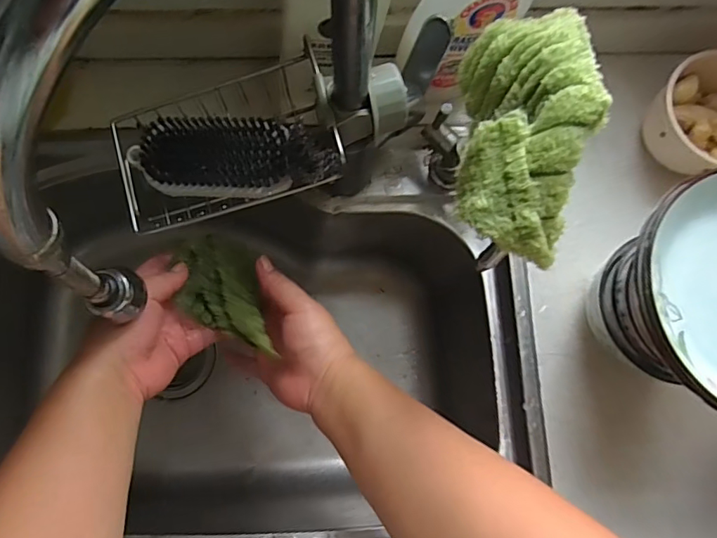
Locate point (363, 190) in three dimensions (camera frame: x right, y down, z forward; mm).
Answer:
(2, -81, 519)

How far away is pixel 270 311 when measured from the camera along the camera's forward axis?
434 millimetres

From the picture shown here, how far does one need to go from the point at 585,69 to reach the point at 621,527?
41.0cm

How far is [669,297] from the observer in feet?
1.282

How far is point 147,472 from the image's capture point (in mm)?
563

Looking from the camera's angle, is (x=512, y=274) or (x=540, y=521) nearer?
(x=540, y=521)

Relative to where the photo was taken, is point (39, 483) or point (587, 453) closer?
point (39, 483)

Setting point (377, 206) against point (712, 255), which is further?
point (377, 206)

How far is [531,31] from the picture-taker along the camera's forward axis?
29.2 cm

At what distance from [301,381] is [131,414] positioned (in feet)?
0.424

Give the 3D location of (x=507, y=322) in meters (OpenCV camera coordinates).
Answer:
(0.138, 0.051, 0.511)

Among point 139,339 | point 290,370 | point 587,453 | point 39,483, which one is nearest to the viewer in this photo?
point 39,483

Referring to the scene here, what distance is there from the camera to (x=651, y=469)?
49.6 centimetres

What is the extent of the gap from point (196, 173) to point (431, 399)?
39.4cm

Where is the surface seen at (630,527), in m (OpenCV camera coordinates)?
(0.231, 0.225, 0.477)

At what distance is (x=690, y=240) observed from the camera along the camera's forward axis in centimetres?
39.7

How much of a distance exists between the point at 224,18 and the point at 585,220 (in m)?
0.408

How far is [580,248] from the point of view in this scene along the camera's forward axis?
0.531 metres

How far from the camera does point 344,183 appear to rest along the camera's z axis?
0.515m

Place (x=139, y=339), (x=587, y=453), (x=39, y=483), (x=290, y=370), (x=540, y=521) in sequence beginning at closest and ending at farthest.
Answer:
(x=39, y=483) → (x=540, y=521) → (x=139, y=339) → (x=290, y=370) → (x=587, y=453)

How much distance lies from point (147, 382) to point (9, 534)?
0.439ft

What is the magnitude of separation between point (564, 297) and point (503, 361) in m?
0.084

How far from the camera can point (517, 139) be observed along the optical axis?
24.2cm
